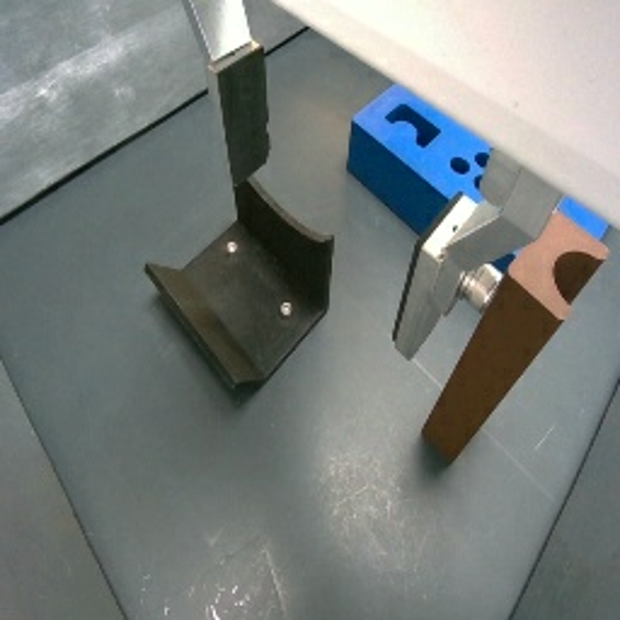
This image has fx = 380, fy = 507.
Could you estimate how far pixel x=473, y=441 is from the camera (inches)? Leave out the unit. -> 11.6
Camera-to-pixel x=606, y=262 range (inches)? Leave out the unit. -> 14.6
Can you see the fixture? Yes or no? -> Yes.
